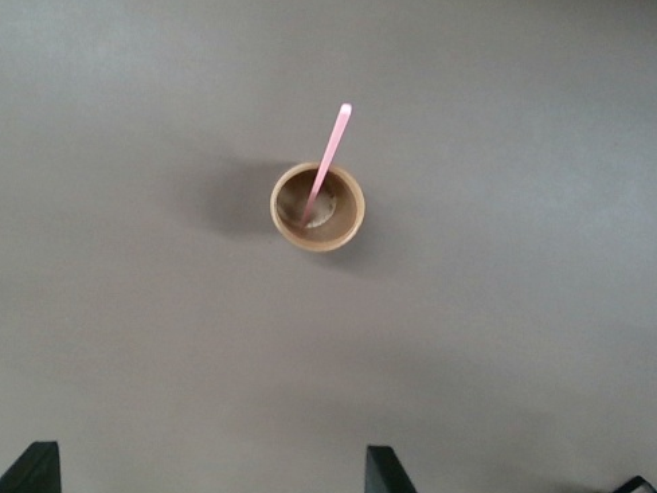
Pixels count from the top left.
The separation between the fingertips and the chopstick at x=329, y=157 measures 31.5 centimetres.
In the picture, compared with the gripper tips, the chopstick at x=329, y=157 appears higher.
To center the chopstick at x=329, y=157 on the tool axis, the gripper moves 7.8 centimetres to the right and 11.9 centimetres up.
